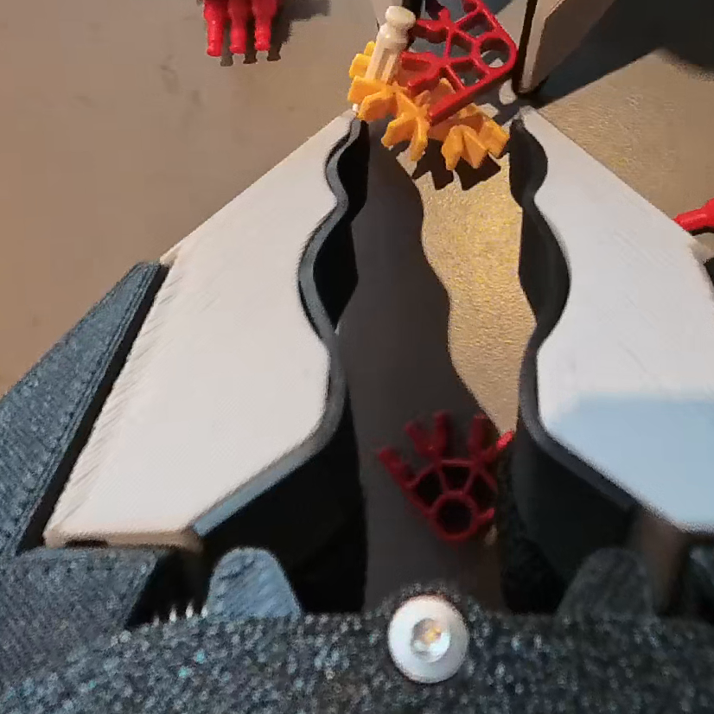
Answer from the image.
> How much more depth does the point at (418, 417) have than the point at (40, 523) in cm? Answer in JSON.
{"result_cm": 8}
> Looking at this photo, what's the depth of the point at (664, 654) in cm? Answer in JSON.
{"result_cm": 5}
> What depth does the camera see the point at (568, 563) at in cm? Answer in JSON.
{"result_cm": 8}
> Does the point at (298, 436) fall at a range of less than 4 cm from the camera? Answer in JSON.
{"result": false}
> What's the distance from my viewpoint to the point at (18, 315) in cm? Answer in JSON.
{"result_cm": 19}
